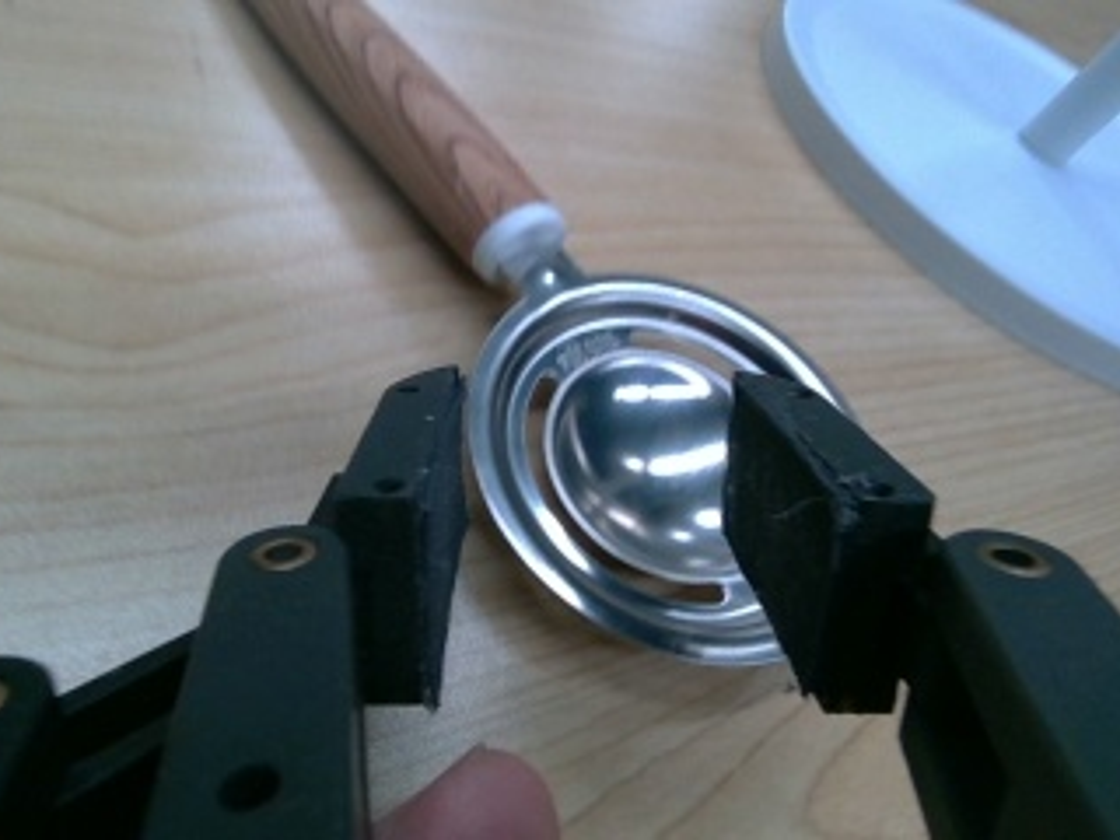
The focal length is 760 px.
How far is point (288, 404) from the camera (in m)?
0.122
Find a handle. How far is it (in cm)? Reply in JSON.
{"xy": [453, 166], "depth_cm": 14.0}
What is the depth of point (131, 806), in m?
0.061
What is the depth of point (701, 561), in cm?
10.8
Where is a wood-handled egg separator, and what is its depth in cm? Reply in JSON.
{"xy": [617, 351], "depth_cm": 12.8}
